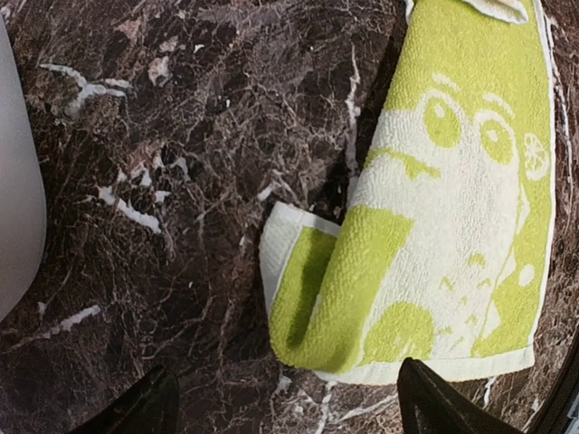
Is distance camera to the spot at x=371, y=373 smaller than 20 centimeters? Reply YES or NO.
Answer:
YES
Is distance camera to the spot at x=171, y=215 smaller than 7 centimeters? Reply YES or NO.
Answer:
NO
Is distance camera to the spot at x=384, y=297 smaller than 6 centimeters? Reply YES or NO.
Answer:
NO
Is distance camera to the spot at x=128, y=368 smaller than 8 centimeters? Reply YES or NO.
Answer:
NO
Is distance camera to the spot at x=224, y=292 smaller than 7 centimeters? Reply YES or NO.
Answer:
NO
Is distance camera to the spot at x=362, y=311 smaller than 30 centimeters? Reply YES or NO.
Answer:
YES
